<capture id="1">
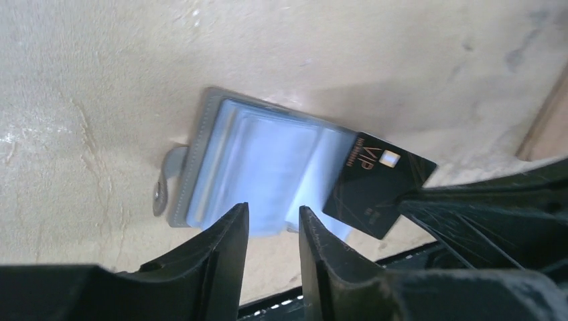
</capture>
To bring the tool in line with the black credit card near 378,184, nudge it right.
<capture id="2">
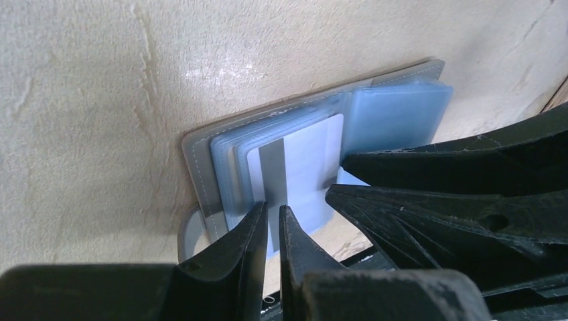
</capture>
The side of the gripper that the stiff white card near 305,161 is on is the right.
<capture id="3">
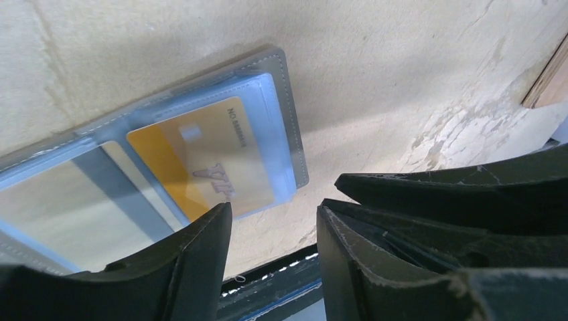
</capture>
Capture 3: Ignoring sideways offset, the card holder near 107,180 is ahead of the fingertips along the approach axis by 0.6 centimeters.
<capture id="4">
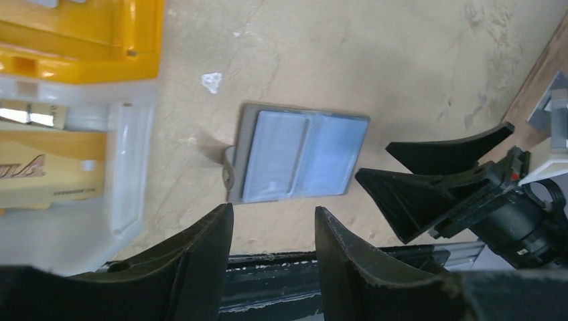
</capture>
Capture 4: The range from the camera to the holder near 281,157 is 28.8 centimeters.
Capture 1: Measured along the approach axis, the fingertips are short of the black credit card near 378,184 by 4.9 centimeters.
